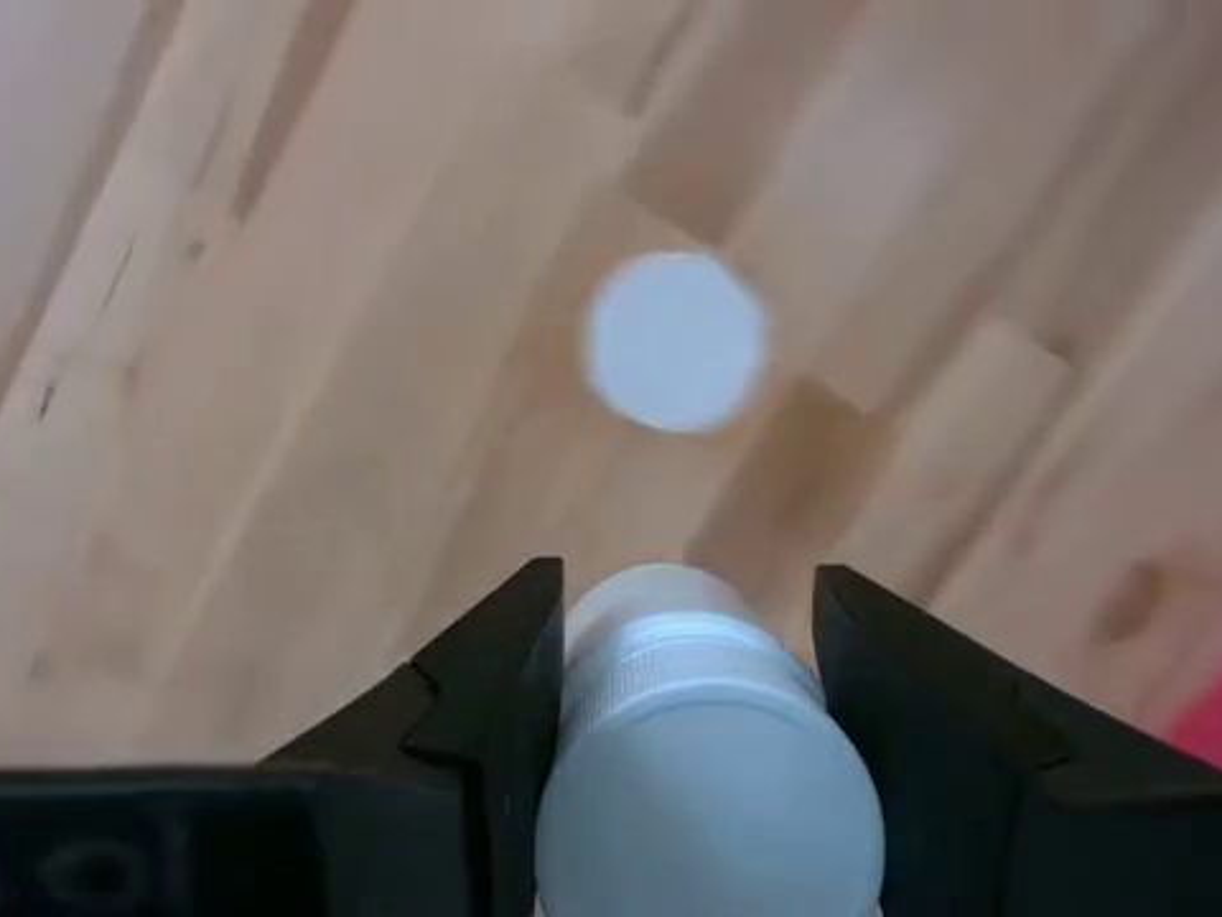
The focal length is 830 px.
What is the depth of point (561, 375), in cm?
27.5
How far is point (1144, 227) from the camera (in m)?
0.271
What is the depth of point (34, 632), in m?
0.287
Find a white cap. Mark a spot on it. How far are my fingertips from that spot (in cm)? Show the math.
Where the fingertips would meet: pixel (703, 609), depth ≈ 11.0 cm
White cap: pixel (709, 818), depth ≈ 8.0 cm
Ahead = object depth - fingertip depth = 8.0 - 11.0 = -3.0 cm
Right of the fingertips ≈ -0.2 cm
Down from the fingertips ≈ 1.5 cm
Total distance = √(ahead² + right² + down²) = √((-3.0)² + (-0.2)² + 1.5²) = 3.4 cm
